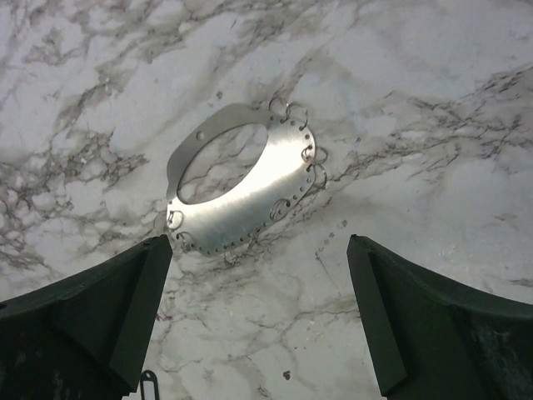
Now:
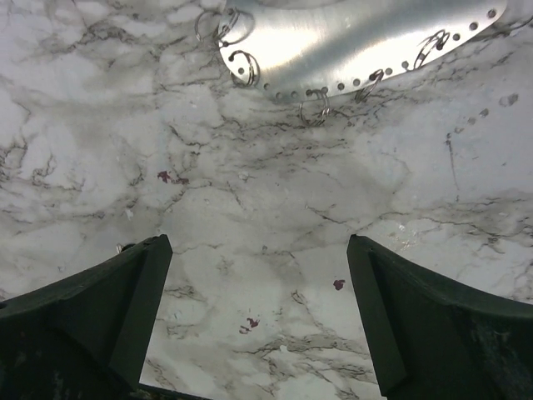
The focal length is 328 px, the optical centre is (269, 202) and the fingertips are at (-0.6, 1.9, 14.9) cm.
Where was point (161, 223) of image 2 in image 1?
[162, 351]
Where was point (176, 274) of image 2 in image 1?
[178, 389]
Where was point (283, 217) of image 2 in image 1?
[235, 330]
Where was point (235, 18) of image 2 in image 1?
[174, 215]
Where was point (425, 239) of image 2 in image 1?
[331, 328]
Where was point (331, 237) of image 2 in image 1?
[270, 339]
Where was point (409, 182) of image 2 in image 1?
[304, 290]
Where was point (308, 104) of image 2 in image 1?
[228, 253]
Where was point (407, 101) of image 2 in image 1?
[283, 238]
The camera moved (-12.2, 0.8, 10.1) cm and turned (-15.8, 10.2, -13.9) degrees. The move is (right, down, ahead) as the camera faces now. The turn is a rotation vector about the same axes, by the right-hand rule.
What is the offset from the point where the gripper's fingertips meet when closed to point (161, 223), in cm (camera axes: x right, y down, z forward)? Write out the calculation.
In image 1: (162, 351)
Lens distortion: small
Corrected for the turn = (162, 351) rotated by (15.8, -10.2, 13.9) degrees = (81, 224)
Parallax in x = 81 - 161 = -80 px
Pixels from centre = 81 - 269 = -188 px
Depth = (focal length * move right - pixels from centre * move ahead) / parallax = (328 * (-12.2) - (-188) * 10.1) / (-80) = (-4001.6 - (-1898.8)) / (-80) = -2102.8 / (-80) = 26.3 cm
Right of the camera = (x - centre x) * depth / focal length = (161 - 269) * 26.3 / 328 = -8.7 cm
Down from the camera = (y - centre y) * depth / focal length = (223 - 202) * 26.3 / 328 = 1.7 cm
From the fingertips = (right, down, depth) - fingertips = (-8.7, 1.7, 26.3) - (-0.6, 1.9, 14.9) = (-8.1, -0.2, 11.4) cm
If I closed now, would that point be between the fingertips? no
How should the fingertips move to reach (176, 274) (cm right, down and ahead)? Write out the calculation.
In image 1: (178, 389)
Lens distortion: small
Corrected for the turn = (178, 389) rotated by (15.8, -10.2, 13.9) degrees = (93, 261)
Parallax in x = 93 - 176 = -83 px
Pixels from centre = 93 - 269 = -176 px
Depth = (focal length * move right - pixels from centre * move ahead) / parallax = (328 * (-12.2) - (-176) * 10.1) / (-83) = (-4001.6 - (-1777.6)) / (-83) = -2224 / (-83) = 26.8 cm
Right of the camera = (x - centre x) * depth / focal length = (176 - 269) * 26.8 / 328 = -7.6 cm
Down from the camera = (y - centre y) * depth / focal length = (274 - 202) * 26.8 / 328 = 5.9 cm
From the fingertips = (right, down, depth) - fingertips = (-7.6, 5.9, 26.8) - (-0.6, 1.9, 14.9) = (-7.0, 4.0, 11.9) cm
If I closed now, would that point be between the fingertips? no
